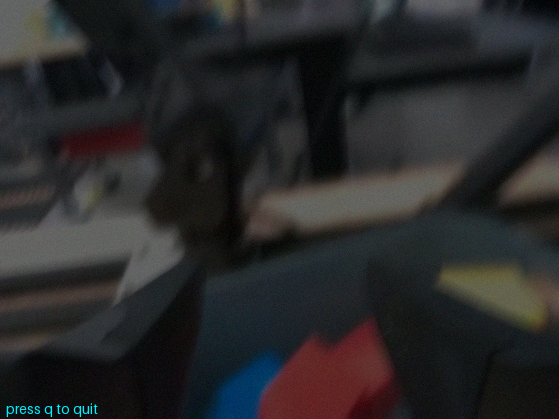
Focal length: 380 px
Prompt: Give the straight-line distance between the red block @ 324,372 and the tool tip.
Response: about 0.084 m

